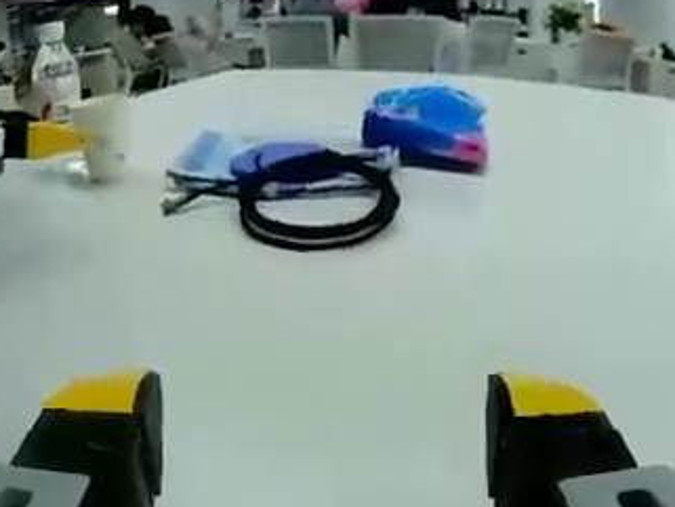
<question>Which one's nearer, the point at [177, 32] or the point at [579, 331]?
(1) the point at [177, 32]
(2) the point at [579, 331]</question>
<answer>2</answer>
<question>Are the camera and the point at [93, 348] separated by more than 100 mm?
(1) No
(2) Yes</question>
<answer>2</answer>
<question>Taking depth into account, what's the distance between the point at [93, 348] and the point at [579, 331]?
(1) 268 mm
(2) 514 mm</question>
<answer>1</answer>
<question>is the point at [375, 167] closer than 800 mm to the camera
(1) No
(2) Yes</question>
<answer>2</answer>
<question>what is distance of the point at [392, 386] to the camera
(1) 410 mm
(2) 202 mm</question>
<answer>2</answer>
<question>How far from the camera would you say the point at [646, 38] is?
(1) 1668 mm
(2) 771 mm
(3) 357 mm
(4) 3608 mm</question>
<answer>4</answer>
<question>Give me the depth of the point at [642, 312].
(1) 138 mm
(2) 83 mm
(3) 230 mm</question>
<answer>3</answer>
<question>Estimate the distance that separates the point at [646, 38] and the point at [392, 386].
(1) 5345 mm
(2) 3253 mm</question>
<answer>1</answer>
